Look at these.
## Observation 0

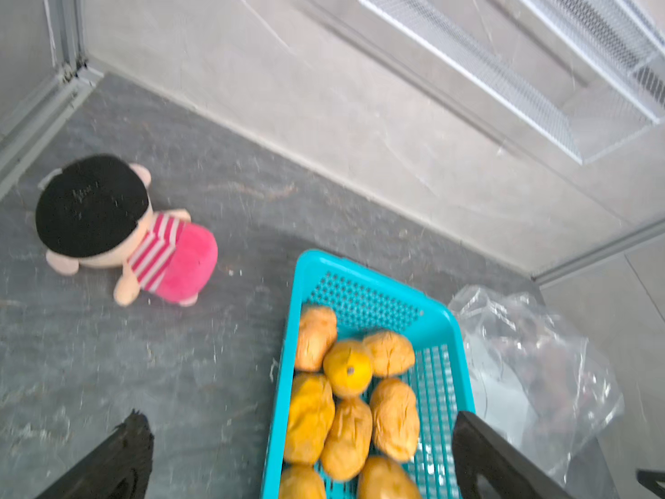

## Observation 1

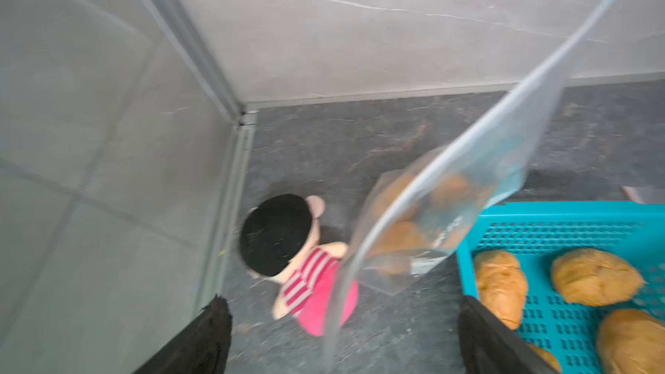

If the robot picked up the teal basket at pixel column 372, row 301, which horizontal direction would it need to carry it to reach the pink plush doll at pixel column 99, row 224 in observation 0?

left

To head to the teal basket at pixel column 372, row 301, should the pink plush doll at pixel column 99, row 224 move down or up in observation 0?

down

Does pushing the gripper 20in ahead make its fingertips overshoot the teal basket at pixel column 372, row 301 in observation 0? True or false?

true

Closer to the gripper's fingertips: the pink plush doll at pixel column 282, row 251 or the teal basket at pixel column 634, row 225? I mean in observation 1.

the pink plush doll

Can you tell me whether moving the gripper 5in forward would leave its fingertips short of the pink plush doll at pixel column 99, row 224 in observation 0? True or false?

true

